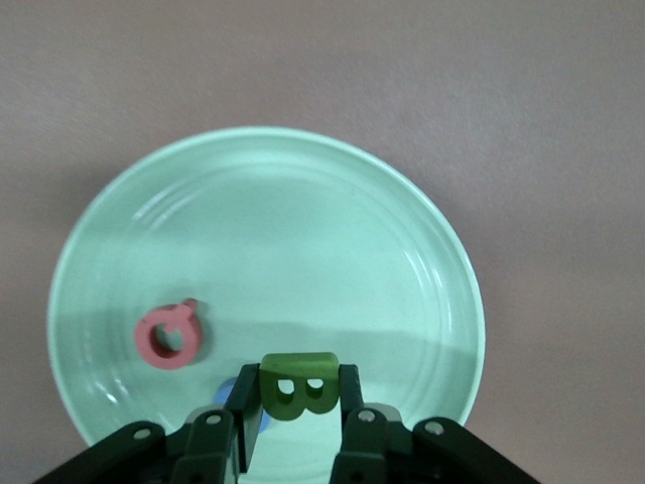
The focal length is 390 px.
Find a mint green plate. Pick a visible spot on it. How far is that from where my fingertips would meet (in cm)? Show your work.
Where the fingertips would meet: pixel (299, 385), depth ≈ 16.4 cm
Mint green plate: pixel (305, 247), depth ≈ 18.8 cm
Forward = object depth - fingertip depth = 18.8 - 16.4 = 2.4 cm
Right of the fingertips ≈ 0.2 cm
Down from the fingertips ≈ -5.8 cm
Distance = sqrt(forward^2 + right^2 + down^2) = sqrt(2.4^2 + 0.2^2 + (-5.8)^2) = 6.3 cm
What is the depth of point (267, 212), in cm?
18.5
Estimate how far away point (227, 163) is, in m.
0.174
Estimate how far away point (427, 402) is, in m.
0.191
